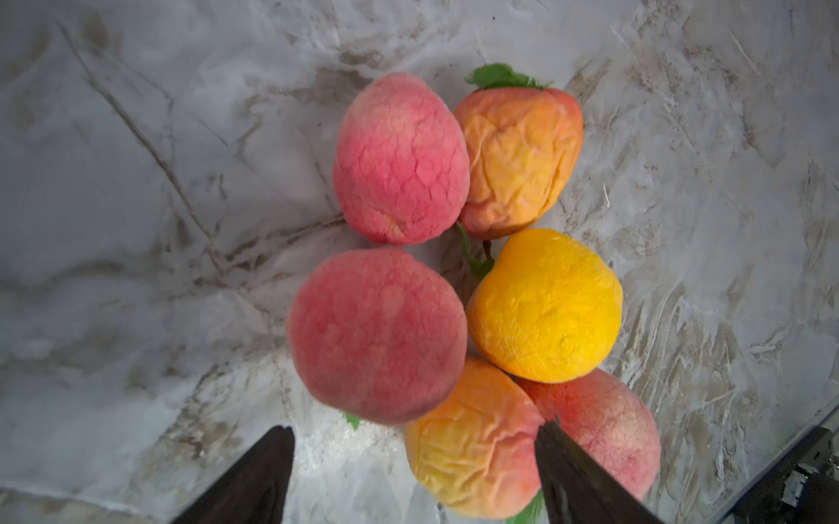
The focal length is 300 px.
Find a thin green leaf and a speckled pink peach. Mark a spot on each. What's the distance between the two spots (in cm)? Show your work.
Thin green leaf: at (494, 75), depth ≈ 14.1 cm
Speckled pink peach: at (400, 173), depth ≈ 10.2 cm
Difference in the image plane ≈ 7.0 cm
Depth difference = 14.1 - 10.2 = 3.9 cm
Straight-line distance = √(difference in the image plane² + depth difference²) = √(7.0² + 3.9²) = 8.0 cm
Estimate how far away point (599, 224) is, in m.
0.22
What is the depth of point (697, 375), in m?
0.27
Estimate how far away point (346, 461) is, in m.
0.16
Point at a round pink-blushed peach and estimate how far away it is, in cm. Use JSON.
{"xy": [607, 419], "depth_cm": 13.5}
